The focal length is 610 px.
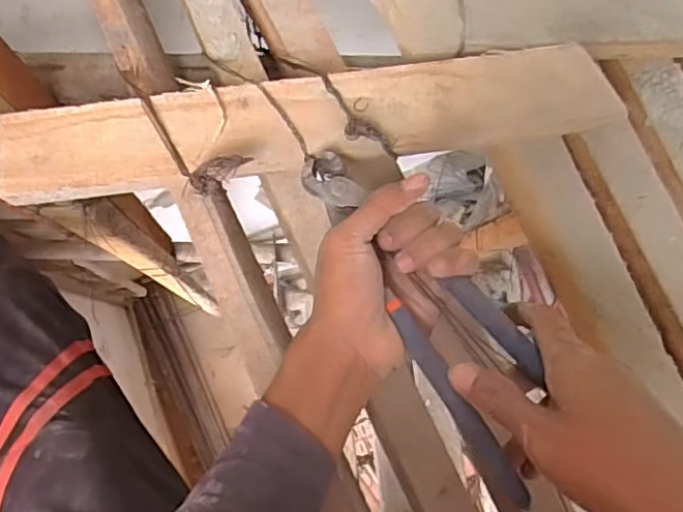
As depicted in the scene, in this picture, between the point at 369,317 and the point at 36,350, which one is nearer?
the point at 369,317

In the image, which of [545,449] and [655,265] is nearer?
[545,449]

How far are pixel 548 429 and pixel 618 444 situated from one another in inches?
1.12

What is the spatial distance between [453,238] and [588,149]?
0.543 ft

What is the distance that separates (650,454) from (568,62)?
267 mm

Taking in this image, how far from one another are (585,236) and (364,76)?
0.201m

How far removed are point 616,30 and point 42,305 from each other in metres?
0.502

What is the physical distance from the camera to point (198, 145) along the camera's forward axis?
0.393 metres

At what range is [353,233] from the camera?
338 millimetres

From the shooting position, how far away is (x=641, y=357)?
0.462 metres

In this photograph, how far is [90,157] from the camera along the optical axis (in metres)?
0.385

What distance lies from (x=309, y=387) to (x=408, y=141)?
0.575ft

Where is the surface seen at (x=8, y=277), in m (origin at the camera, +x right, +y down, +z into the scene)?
(-0.300, 0.020, 0.526)

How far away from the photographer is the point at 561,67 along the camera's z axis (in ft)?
1.419

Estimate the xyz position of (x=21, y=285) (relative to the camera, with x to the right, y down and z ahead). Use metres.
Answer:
(-0.288, 0.027, 0.525)

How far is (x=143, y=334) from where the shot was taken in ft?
9.047

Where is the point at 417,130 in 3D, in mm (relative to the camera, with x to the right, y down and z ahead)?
(49, -83, 413)

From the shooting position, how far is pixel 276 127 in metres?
0.400

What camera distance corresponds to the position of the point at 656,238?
0.466m

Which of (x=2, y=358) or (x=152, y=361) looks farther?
(x=152, y=361)

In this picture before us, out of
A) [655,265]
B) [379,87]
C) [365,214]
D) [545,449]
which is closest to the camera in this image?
[545,449]

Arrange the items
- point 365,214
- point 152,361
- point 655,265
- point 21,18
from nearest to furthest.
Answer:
point 365,214, point 655,265, point 21,18, point 152,361

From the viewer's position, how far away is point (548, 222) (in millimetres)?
482
